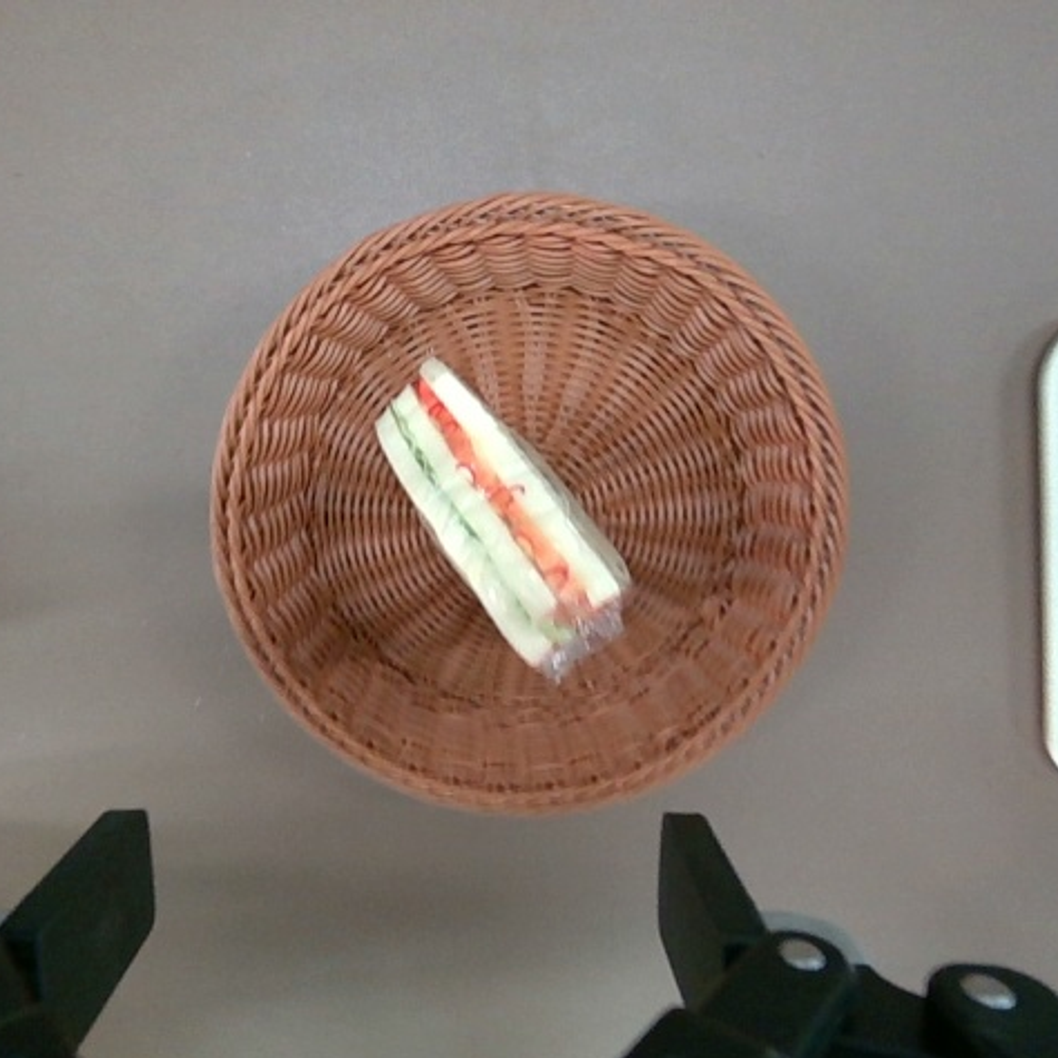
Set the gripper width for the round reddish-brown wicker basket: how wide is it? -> about 0.291 m
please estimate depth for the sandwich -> about 0.354 m
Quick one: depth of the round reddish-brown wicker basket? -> about 0.432 m
